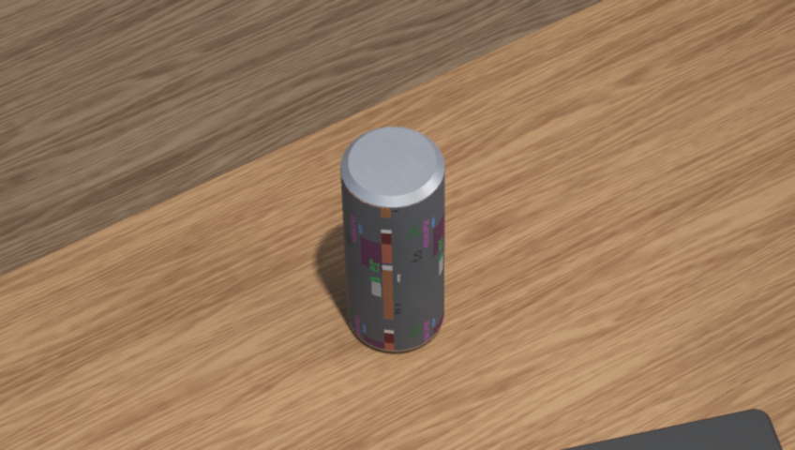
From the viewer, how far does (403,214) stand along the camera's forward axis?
1.259m

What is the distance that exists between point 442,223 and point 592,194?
0.517ft

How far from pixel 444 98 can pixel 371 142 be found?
201mm

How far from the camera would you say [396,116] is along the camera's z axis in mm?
1461

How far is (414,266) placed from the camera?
1297mm

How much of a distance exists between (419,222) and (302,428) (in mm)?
139

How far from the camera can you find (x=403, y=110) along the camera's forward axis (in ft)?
4.803

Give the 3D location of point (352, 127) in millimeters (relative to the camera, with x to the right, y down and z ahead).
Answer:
(-26, -57, 1457)

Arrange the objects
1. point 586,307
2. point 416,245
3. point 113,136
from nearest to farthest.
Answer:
point 416,245
point 586,307
point 113,136

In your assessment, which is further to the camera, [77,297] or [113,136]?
[113,136]

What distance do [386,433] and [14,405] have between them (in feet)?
0.658

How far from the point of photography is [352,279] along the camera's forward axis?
1.323 meters

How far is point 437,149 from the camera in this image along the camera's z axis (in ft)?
4.181

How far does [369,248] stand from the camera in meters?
1.286

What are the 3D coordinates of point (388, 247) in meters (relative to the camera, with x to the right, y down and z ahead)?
(-0.005, 0.012, 1.280)

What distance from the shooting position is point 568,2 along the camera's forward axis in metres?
2.484

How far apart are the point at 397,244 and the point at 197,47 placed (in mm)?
1207

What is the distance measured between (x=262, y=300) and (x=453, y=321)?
106 millimetres

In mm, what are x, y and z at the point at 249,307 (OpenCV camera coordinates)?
(-81, 45, 1378)

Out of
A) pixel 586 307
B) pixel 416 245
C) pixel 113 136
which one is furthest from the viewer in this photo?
pixel 113 136

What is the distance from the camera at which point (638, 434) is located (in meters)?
1.309

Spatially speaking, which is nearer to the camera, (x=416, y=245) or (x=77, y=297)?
(x=416, y=245)

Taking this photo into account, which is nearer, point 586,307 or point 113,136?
point 586,307
